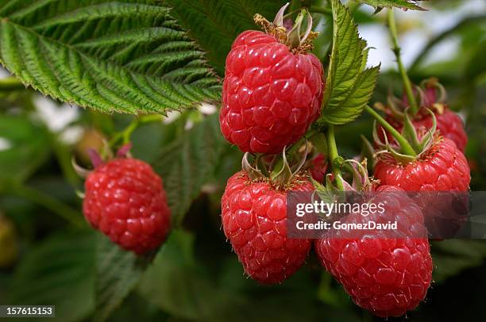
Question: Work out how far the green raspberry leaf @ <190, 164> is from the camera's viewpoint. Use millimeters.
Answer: 205 millimeters

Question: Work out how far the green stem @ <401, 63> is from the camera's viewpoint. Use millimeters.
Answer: 178 millimeters

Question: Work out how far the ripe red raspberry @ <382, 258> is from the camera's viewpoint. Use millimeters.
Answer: 150 millimeters

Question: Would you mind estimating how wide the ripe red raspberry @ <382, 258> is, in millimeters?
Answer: 21 millimeters

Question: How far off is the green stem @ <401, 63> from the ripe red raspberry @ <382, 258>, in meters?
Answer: 0.048 meters

